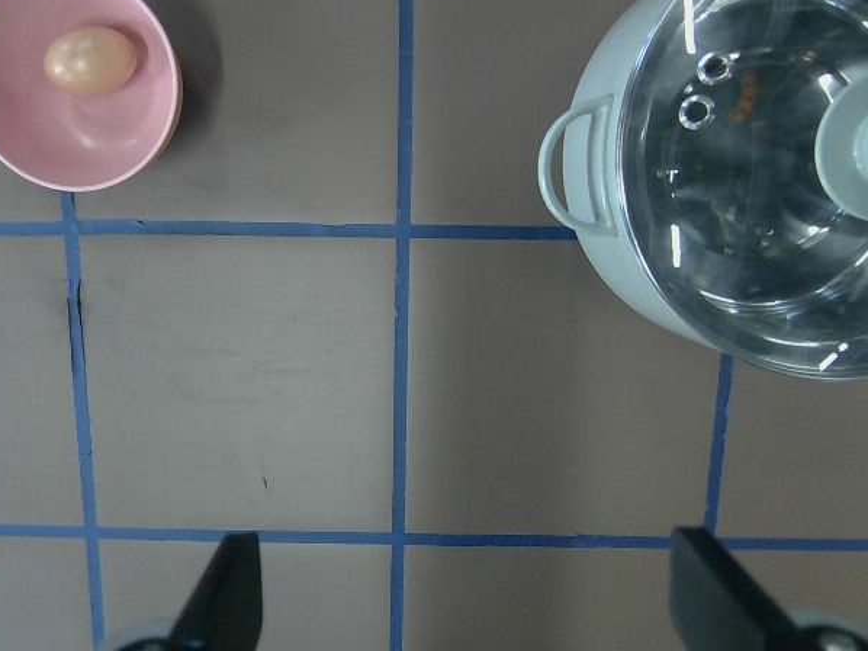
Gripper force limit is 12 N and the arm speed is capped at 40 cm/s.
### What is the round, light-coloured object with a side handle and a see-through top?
A pot with a glass lid

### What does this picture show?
A robot gripper's view looks down on a surface marked with blue lines, with a lidded pot and a pink bowl holding an egg-shaped object.

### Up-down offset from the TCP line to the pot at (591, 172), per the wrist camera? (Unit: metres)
0.107 metres up.

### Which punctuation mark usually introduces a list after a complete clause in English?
A colon

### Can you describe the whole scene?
A grey-brown surface is divided by blue lines into a grid. A pink bowl with an egg-shaped object inside sits at the upper left, and a pale pot with a clear lid is at the upper right. Two dark gripper fingers reach in from the bottom edge.

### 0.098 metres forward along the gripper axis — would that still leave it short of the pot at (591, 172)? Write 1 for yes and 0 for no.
1

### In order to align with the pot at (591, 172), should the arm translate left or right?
Right.

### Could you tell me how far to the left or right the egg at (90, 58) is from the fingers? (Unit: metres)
0.219 metres left.

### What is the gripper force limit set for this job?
12 N

